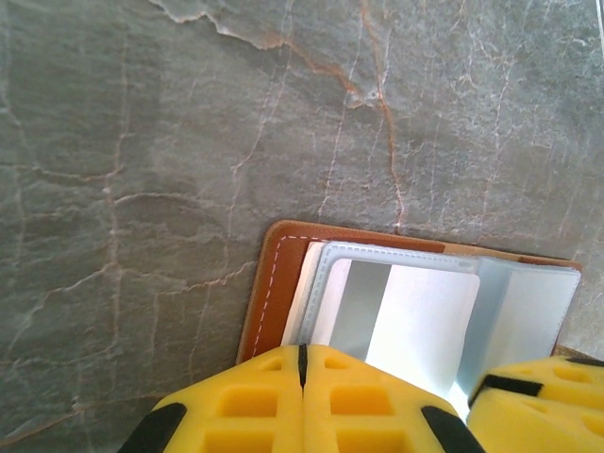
Operator: am i left of the pale card @ column 415, row 321
Reply YES or NO.
Robot: YES.
Operator: How much further along its pointing direction must the tool tip go to reach the level of the pale card @ column 415, row 321 (centimeters)? No need to be exact. Don't use digits.
Robot: Two centimetres.
